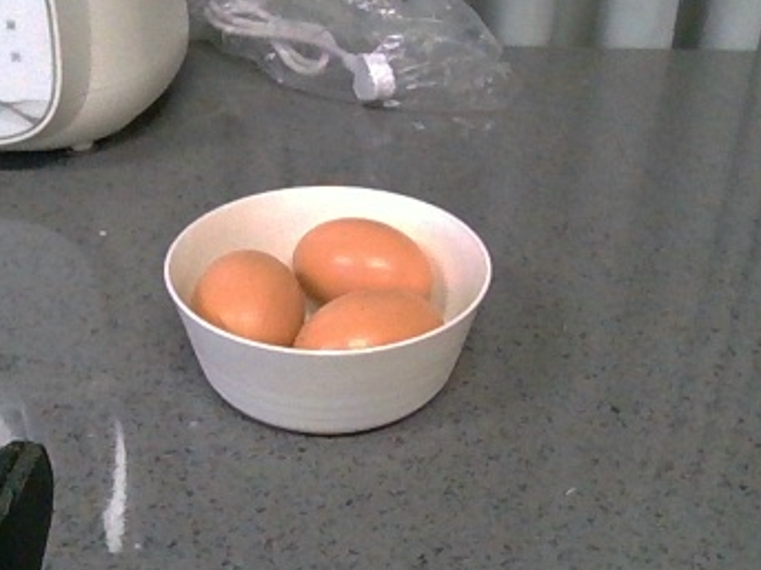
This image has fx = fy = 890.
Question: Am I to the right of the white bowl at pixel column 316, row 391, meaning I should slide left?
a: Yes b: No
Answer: a

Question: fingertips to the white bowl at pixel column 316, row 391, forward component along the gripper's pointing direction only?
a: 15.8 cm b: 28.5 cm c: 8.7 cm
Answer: a

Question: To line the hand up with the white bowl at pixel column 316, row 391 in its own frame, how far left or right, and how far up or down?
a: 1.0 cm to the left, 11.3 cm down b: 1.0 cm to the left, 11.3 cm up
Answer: a

